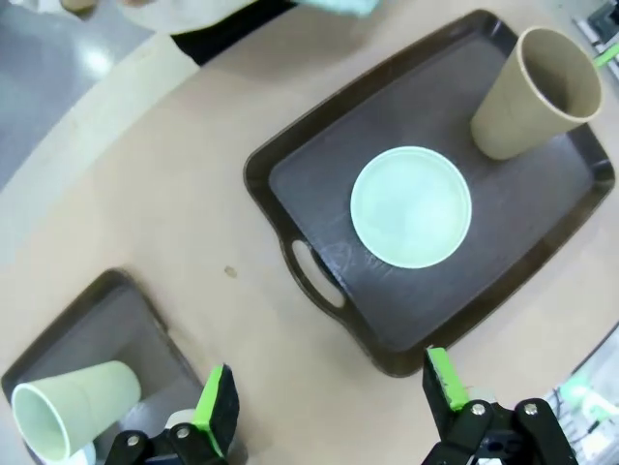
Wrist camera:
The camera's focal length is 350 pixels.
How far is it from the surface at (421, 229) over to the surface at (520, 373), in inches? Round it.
~10 in
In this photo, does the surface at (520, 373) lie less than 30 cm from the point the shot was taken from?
no
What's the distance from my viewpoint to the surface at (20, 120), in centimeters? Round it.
~122 cm
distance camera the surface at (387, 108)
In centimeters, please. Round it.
~38 cm
